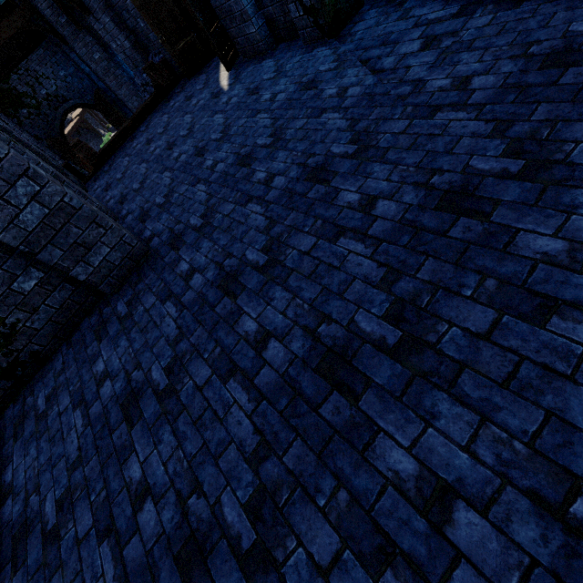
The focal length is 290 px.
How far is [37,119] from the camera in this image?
51.1ft

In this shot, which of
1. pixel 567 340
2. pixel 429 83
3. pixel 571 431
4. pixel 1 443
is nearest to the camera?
pixel 571 431

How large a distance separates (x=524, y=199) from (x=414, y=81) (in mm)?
2063

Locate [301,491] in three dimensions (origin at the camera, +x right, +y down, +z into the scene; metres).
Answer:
(0.06, 1.18, 1.72)

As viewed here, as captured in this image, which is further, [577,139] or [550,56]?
[550,56]

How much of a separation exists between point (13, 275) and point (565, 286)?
206 inches

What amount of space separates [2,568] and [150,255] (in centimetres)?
341

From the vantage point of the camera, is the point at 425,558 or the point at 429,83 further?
the point at 429,83

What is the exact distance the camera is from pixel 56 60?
15156 millimetres

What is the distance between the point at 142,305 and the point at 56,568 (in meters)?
2.40

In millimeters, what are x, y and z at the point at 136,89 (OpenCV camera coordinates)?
(-8025, -10426, 15062)

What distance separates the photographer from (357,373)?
1.89m

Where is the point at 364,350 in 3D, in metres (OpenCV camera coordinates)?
(0.49, 0.39, 1.94)

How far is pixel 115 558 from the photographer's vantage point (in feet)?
6.89

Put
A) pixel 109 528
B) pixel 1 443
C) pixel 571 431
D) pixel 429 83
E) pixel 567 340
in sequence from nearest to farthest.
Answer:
pixel 571 431 < pixel 567 340 < pixel 109 528 < pixel 429 83 < pixel 1 443

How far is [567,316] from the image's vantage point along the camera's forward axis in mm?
1502

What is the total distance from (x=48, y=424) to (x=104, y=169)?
23.5 feet

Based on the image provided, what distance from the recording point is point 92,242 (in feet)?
12.1

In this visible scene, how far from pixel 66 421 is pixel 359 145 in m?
4.33

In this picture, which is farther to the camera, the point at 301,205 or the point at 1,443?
the point at 1,443

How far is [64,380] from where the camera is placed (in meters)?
3.65

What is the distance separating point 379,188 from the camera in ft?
8.50

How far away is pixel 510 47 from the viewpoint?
8.65 ft
